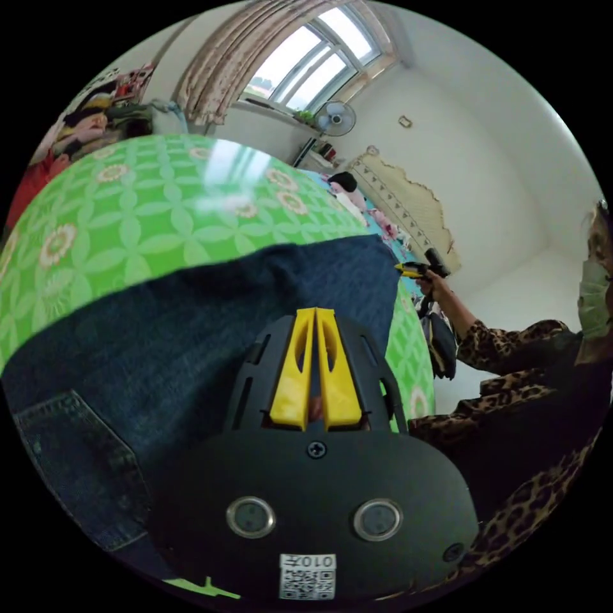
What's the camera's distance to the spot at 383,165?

I'd estimate 1972 mm.

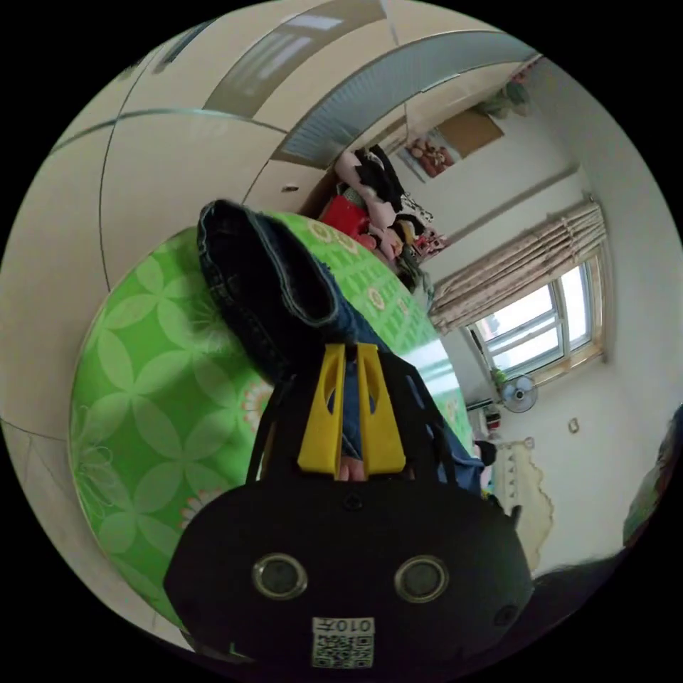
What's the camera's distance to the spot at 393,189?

I'd estimate 752 mm.

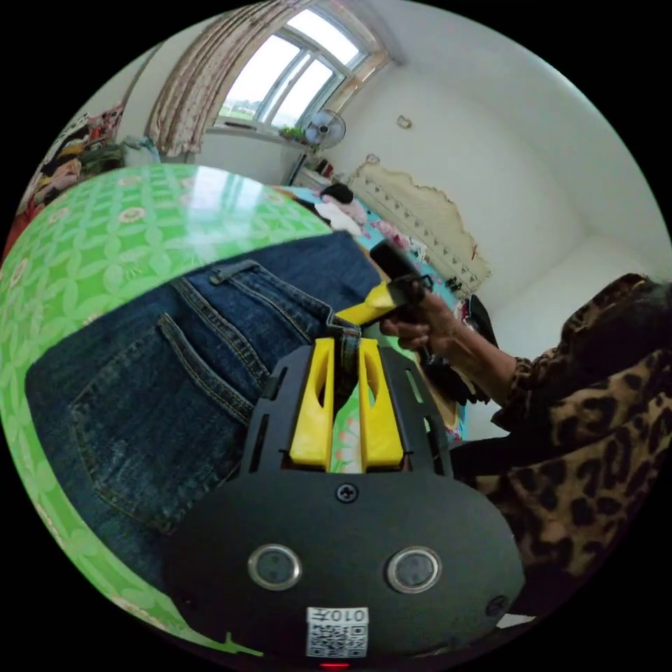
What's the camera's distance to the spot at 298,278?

I'd estimate 394 mm.

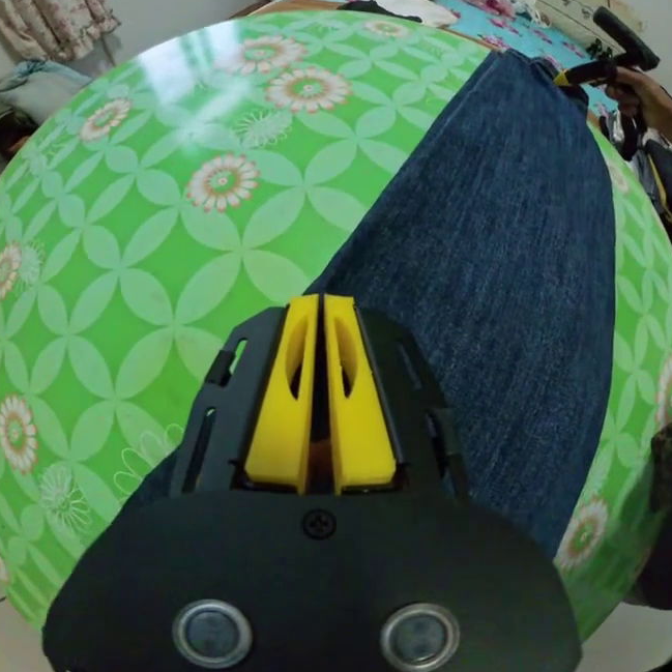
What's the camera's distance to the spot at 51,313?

I'd estimate 201 mm.

